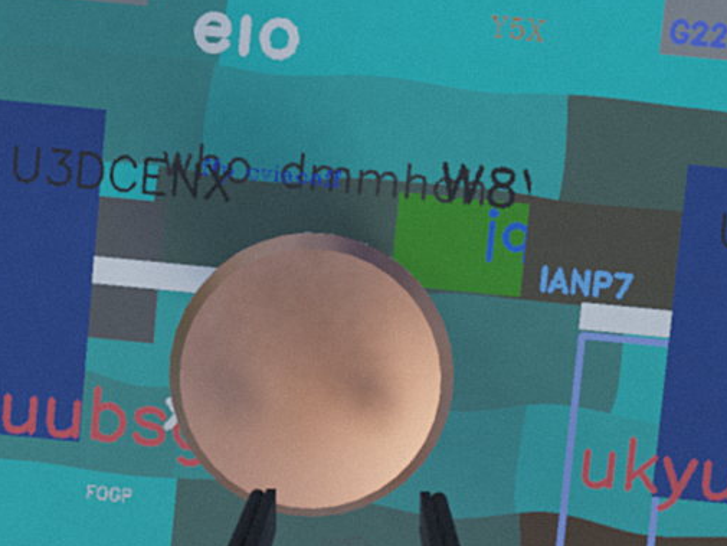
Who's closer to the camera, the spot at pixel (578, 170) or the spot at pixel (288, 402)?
The spot at pixel (288, 402).

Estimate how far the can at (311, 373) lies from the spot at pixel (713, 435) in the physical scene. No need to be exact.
0.21m.

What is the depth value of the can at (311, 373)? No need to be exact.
0.15m.

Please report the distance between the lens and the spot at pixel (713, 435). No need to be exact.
0.26m.

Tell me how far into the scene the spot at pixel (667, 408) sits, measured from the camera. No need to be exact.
0.26m.

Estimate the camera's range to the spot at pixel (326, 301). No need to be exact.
0.15m.

